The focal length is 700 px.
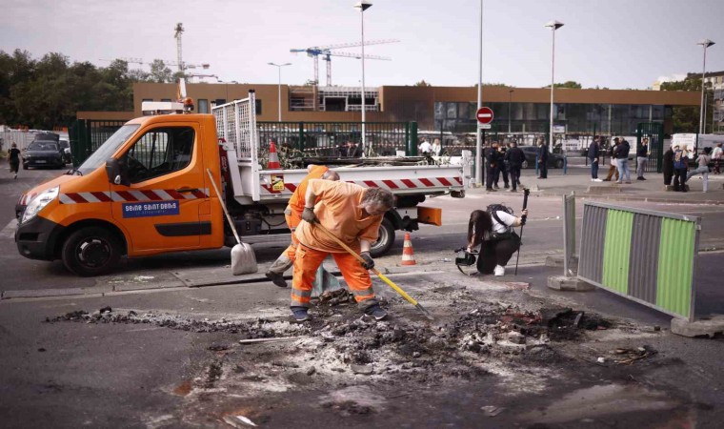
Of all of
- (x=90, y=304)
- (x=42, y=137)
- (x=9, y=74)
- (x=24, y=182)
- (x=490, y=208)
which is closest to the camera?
(x=90, y=304)

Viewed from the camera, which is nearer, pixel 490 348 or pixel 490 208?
pixel 490 348

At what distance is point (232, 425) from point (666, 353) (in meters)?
3.78

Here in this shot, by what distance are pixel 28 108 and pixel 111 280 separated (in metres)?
79.4

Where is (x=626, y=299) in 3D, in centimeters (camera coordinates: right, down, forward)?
(302, 97, 802)

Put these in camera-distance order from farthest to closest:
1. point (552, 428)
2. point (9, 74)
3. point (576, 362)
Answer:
point (9, 74) > point (576, 362) > point (552, 428)

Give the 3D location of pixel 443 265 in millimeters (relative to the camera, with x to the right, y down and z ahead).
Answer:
(1216, 761, 10469)

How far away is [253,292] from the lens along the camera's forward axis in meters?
8.61

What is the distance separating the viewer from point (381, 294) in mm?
8258

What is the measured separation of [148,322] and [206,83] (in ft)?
199

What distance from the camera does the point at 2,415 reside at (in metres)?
4.59

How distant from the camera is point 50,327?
269 inches

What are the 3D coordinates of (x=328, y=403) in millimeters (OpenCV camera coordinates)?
(-235, 1316, 4879)

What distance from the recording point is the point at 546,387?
17.1 ft

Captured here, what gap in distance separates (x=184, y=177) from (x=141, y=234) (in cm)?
98

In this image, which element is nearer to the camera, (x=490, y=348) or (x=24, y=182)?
(x=490, y=348)

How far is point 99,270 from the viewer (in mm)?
9516

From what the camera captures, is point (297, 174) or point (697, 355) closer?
point (697, 355)

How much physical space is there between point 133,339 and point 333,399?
2423 millimetres

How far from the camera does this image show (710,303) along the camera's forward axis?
7828 mm

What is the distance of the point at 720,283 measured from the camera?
8883 millimetres

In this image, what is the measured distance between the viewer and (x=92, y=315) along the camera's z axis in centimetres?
725

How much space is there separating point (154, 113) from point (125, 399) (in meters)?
6.71
